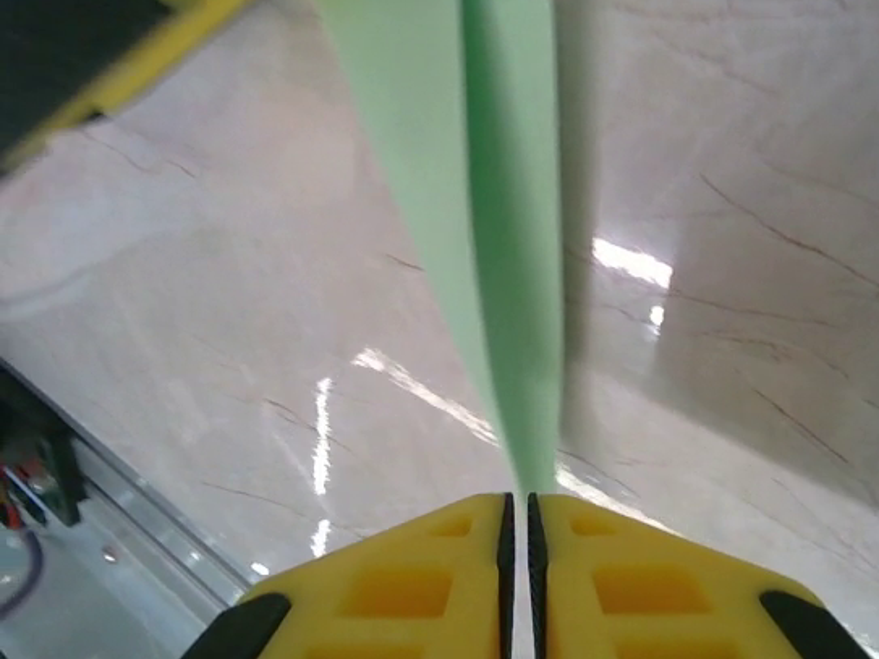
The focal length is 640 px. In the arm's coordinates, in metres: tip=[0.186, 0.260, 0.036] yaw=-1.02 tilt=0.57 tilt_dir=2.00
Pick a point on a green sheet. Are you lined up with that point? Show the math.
Green sheet: at (444, 44)
Spot straight below the gripper: (608, 421)
Error right in the image: about -0.031 m
Error up in the image: about 0.065 m
Image right, in the arm's axes = (cos(yaw), sin(yaw)) = (cos(-1.02), sin(-1.02)) = (0.523, -0.852)
Image up, in the arm's axes = (-sin(yaw), cos(yaw)) = (0.852, 0.523)
Move = error right * image right + error up * image up = -0.031 * (0.523, -0.852) + 0.065 * (0.852, 0.523) = (0.039, 0.060) m
New position = tip + move = (0.186, 0.260) + (0.039, 0.060) = (0.225, 0.320) m
Length of the move = sqrt(0.039^2 + 0.060^2) = 0.072 m
Lined up (within 0.02 m)? 0.072 >= 0.02, so no
